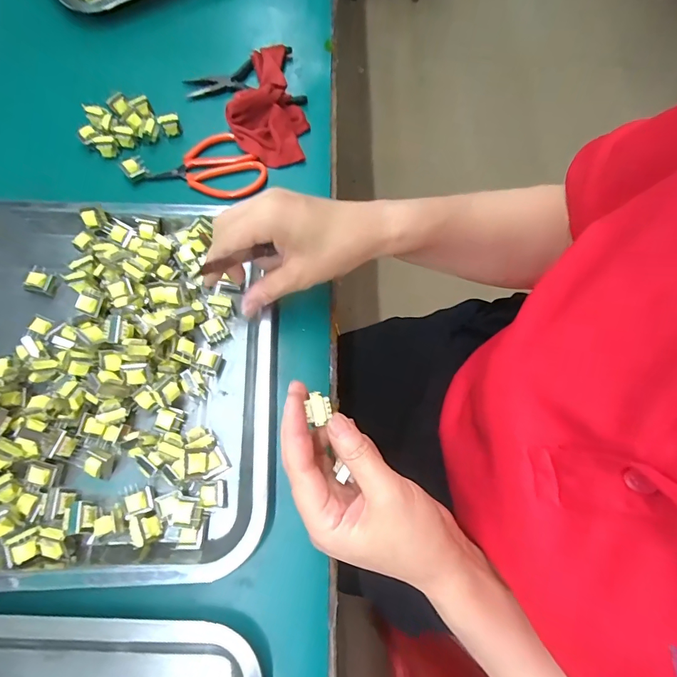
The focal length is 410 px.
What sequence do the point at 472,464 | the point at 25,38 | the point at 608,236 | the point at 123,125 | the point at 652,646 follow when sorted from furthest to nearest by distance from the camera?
1. the point at 25,38
2. the point at 123,125
3. the point at 472,464
4. the point at 608,236
5. the point at 652,646

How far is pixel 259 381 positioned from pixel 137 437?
0.314ft

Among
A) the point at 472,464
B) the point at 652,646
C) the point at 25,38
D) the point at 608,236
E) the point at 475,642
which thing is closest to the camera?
the point at 652,646

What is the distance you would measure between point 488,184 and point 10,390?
2.227 meters

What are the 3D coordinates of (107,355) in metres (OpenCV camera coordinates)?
(-0.167, 0.012, 0.296)

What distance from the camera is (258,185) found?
1.302 ft

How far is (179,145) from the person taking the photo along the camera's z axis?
417 millimetres

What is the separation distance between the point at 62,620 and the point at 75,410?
129 millimetres

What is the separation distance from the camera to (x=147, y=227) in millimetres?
351

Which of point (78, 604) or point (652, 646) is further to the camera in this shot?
point (78, 604)

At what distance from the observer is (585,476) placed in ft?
0.628

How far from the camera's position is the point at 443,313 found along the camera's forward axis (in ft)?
1.759

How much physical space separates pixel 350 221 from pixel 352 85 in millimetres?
1378

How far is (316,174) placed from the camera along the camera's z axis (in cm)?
41.2

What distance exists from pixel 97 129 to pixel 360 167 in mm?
1217

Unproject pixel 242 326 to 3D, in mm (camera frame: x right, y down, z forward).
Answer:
(-81, -11, 346)

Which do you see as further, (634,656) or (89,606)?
(89,606)

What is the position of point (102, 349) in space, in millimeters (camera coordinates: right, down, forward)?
(-172, 8, 299)

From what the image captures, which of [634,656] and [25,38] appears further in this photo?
[25,38]

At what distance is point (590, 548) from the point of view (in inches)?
7.44

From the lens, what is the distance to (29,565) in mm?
263

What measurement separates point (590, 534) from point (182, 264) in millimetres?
332

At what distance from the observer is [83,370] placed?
11.82 inches
